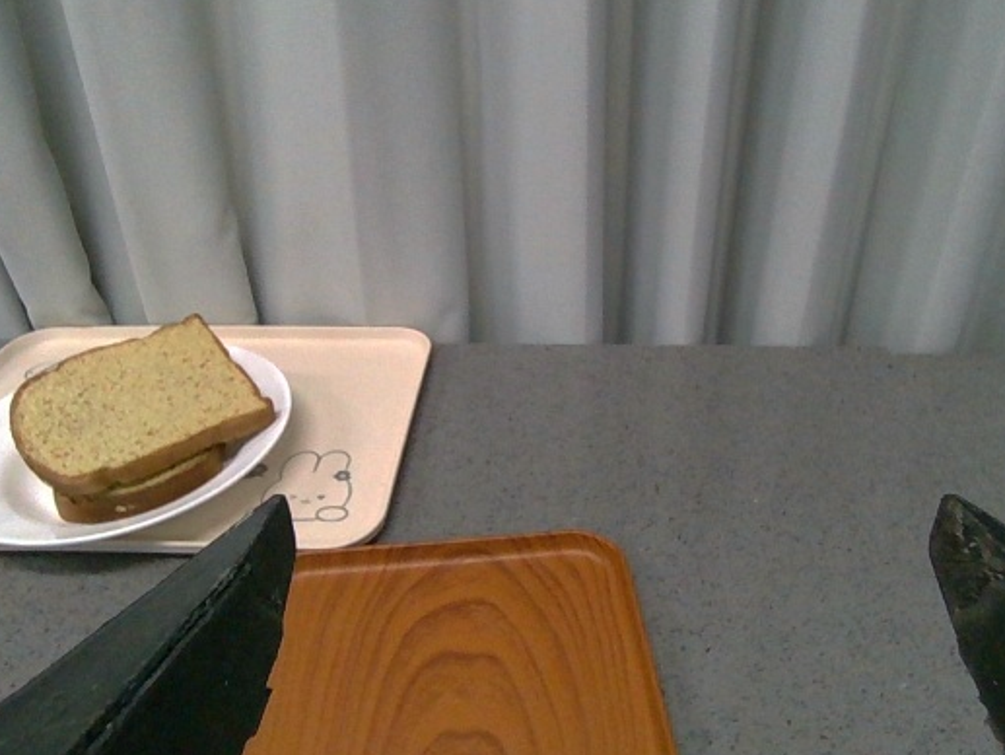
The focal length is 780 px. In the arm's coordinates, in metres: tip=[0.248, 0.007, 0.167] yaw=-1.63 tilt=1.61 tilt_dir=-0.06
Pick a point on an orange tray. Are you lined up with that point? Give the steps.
Orange tray: pixel (479, 666)
Going straight down, the gripper lands: below the image
Gap right in the image ≈ -0.045 m
Gap up in the image ≈ 0.202 m
Image right, in the arm's axes = (cos(yaw), sin(yaw)) = (cos(-1.63), sin(-1.63)) = (-0.059, -0.998)
Image up, in the arm's axes = (-sin(yaw), cos(yaw)) = (0.998, -0.059)
Move = gap right · image right + gap up · image up = -0.045 · (-0.059, -0.998) + 0.202 · (0.998, -0.059) = (0.204, 0.033) m
Goal = tip + move = (0.248, 0.007) + (0.204, 0.033) = (0.452, 0.040) m
Length of the move = √(0.204² + 0.033²) = 0.207 m
Lined up (within 0.02 m)? 0.207 ≥ 0.02, so no
